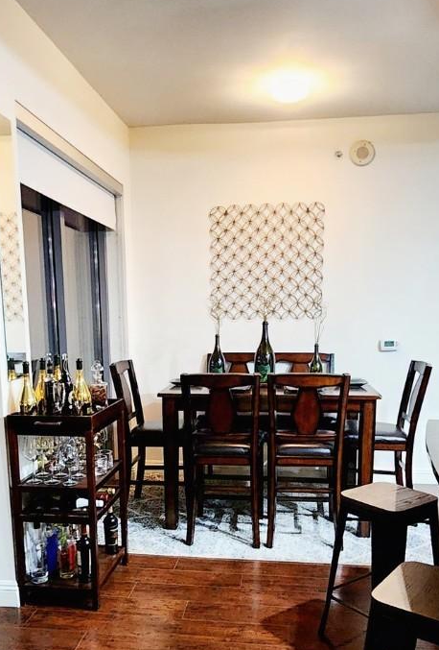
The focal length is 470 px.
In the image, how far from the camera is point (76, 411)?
2.14m

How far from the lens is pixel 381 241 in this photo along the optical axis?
3.86 meters

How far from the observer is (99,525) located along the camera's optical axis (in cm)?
294

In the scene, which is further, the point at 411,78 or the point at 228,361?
the point at 228,361

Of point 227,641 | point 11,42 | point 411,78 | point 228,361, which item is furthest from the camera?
point 228,361

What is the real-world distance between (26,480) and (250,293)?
2340mm

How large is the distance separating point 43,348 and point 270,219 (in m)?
2.10

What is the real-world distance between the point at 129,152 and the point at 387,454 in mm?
3295

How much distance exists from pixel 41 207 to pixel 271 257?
72.2 inches

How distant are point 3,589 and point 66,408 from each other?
89cm

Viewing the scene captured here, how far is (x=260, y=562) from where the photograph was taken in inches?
99.3

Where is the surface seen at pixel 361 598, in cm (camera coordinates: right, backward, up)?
(67, -220, -129)

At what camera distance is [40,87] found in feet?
8.21

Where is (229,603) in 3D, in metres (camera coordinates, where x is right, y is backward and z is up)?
(0.05, -2.16, -1.30)

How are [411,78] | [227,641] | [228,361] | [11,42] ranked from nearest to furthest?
[227,641] < [11,42] < [411,78] < [228,361]

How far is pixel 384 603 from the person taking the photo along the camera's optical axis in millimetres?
1243

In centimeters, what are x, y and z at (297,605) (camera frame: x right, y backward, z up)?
(36, -214, -129)

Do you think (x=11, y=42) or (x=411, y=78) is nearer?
(x=11, y=42)

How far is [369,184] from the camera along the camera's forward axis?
3.85 metres

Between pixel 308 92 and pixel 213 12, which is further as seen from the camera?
pixel 308 92

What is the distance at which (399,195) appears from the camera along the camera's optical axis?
383cm

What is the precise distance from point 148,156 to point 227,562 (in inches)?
124

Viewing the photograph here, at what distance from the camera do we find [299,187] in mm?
3882
